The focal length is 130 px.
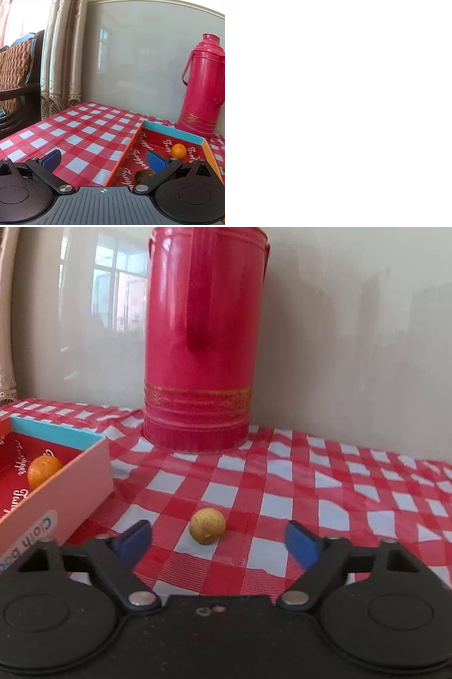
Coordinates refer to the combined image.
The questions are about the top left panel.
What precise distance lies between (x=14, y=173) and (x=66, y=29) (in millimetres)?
600

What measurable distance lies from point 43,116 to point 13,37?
1237mm

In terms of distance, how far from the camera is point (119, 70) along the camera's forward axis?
1.815ft

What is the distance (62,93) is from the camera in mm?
566

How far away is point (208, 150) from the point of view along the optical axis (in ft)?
0.678

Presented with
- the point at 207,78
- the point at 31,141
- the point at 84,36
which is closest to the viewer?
the point at 31,141

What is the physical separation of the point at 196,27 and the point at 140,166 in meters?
0.565

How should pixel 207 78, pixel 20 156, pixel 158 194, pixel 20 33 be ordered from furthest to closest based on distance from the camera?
pixel 20 33 > pixel 207 78 > pixel 20 156 > pixel 158 194

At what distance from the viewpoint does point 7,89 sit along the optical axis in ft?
1.408

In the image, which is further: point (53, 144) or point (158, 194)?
point (53, 144)

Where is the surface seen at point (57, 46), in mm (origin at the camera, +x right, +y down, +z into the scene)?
(-231, -289, 468)

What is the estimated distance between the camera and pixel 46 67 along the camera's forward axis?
50.4 centimetres

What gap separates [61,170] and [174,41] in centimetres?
57.0

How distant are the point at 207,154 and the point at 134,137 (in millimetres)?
168

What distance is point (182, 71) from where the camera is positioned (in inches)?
17.56

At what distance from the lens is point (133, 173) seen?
20.9 centimetres

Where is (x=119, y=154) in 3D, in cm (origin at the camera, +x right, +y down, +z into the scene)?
(1.5, 8.5, 25.3)

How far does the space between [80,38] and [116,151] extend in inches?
20.14

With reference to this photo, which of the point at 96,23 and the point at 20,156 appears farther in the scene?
the point at 96,23

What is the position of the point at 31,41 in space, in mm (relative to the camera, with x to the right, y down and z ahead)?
(-441, -409, 541)

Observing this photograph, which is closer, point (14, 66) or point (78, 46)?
point (78, 46)

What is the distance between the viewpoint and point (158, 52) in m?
0.467

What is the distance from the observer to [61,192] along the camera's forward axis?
5.3 centimetres
